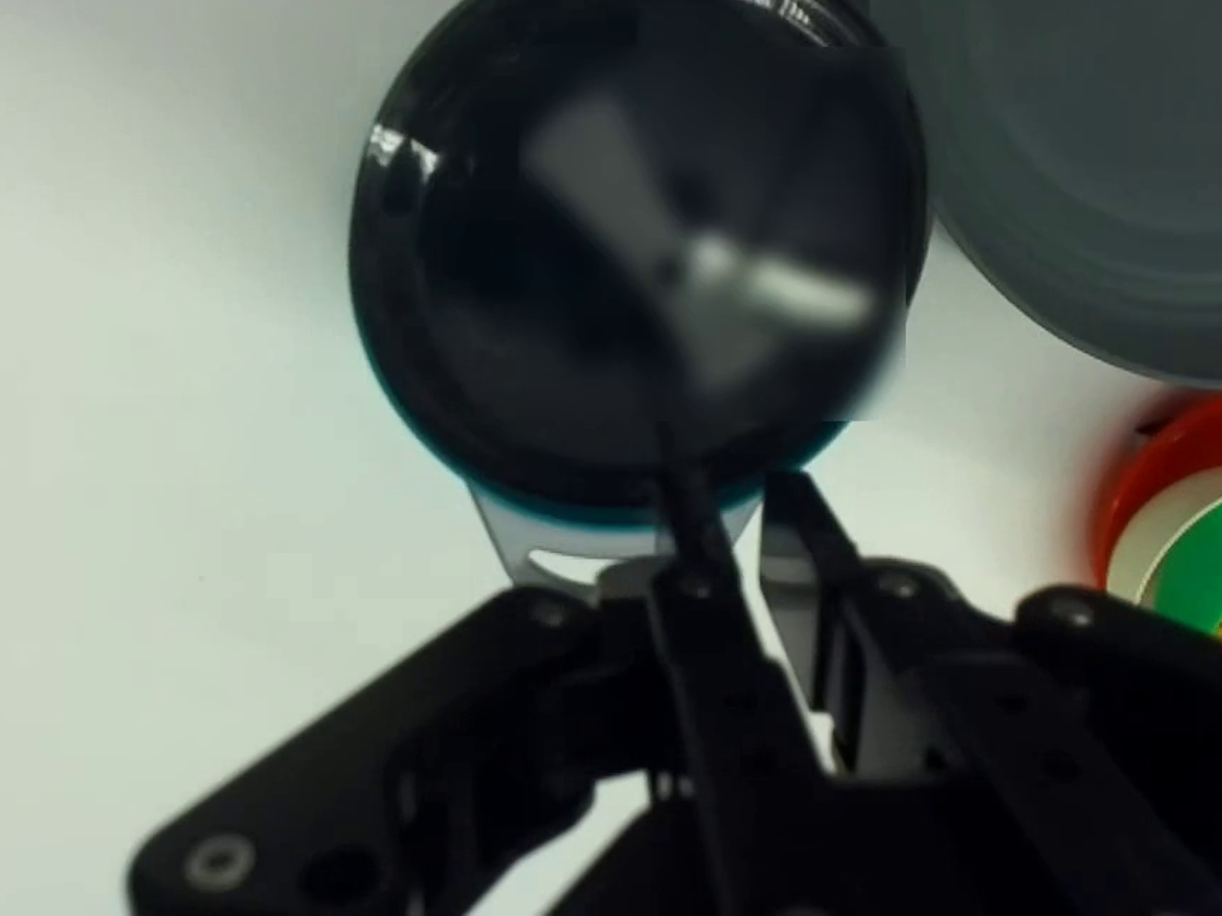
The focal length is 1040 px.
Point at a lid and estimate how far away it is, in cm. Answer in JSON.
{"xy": [509, 308], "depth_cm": 19.1}
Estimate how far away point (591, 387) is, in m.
0.196
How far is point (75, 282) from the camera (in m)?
0.271
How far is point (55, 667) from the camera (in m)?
0.302
